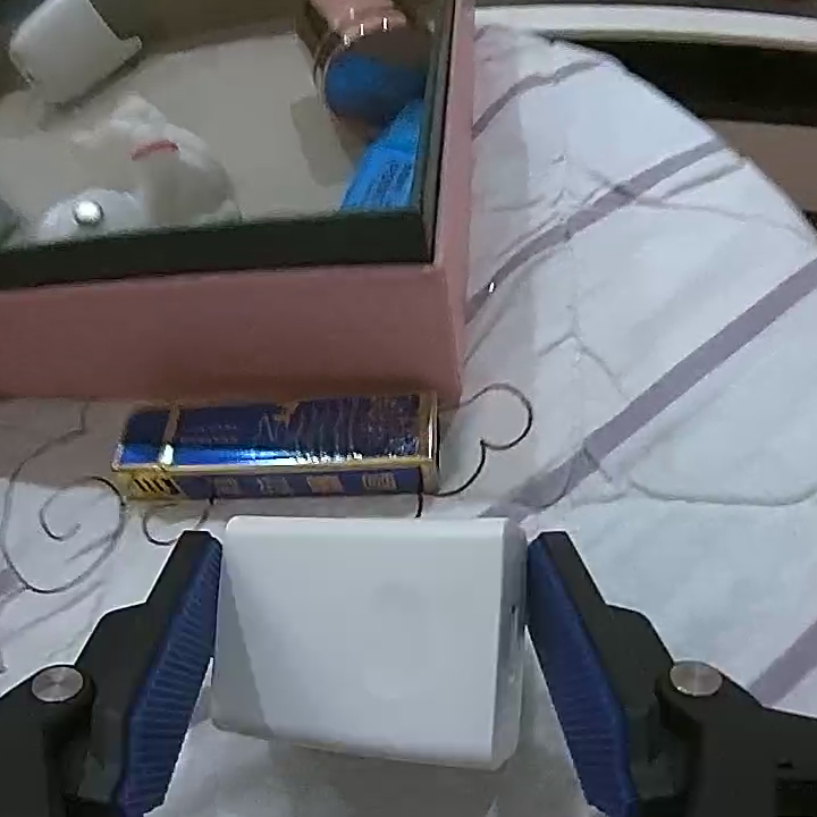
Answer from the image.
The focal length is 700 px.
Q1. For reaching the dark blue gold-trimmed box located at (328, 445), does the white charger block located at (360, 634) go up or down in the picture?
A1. up

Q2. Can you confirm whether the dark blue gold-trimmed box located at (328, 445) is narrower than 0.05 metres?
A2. Yes.

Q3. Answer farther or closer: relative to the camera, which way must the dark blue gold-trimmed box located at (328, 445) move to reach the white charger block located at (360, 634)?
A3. closer

